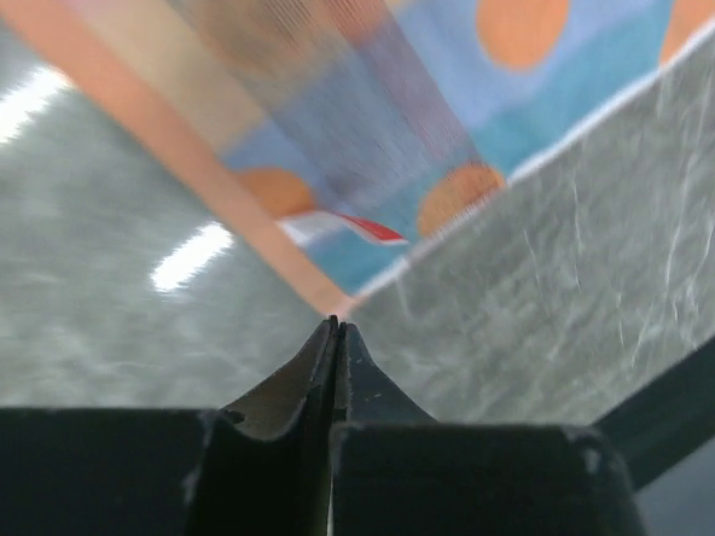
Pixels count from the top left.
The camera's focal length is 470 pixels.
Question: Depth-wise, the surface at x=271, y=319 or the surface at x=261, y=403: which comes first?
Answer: The surface at x=261, y=403

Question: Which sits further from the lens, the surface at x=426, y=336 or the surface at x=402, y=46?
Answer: The surface at x=426, y=336

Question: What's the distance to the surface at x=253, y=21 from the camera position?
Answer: About 6.6 inches

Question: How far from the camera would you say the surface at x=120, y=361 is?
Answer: About 8.3 inches

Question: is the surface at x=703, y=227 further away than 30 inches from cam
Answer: No

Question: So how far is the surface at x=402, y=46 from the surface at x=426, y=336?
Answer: About 5.7 inches

